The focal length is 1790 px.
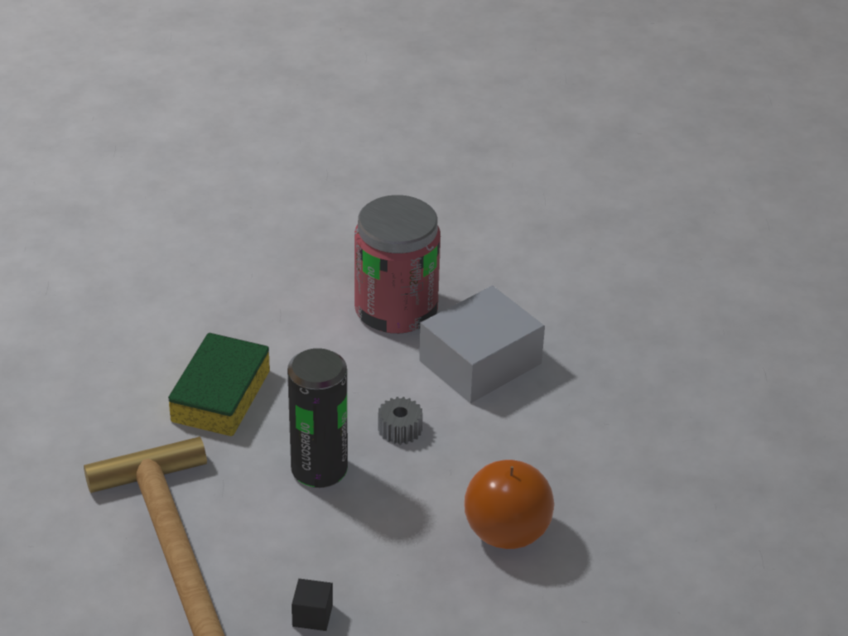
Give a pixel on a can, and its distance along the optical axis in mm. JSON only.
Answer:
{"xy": [318, 417], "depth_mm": 1601}

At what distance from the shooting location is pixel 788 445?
172.3 cm

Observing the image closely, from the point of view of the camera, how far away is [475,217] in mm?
1981

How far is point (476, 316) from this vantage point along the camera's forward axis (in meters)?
1.775

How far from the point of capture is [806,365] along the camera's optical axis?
181.0cm

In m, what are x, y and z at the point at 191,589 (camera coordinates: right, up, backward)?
(-0.199, -0.232, -1.538)

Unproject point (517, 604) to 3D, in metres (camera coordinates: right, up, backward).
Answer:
(0.082, -0.250, -1.567)

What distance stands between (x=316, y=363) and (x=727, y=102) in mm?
791

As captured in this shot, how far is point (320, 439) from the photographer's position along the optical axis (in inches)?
63.74

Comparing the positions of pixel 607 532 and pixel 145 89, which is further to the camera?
pixel 145 89

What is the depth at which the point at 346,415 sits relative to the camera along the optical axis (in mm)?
1628

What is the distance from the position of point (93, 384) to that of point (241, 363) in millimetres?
150

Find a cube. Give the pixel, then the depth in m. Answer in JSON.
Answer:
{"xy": [312, 604], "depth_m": 1.522}

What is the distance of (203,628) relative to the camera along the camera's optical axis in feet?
4.942

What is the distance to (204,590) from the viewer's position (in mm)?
1541

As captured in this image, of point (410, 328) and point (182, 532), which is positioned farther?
point (410, 328)

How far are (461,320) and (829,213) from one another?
0.490 metres

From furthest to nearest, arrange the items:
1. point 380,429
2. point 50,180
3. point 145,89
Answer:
point 145,89
point 50,180
point 380,429

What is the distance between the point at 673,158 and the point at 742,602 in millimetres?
662
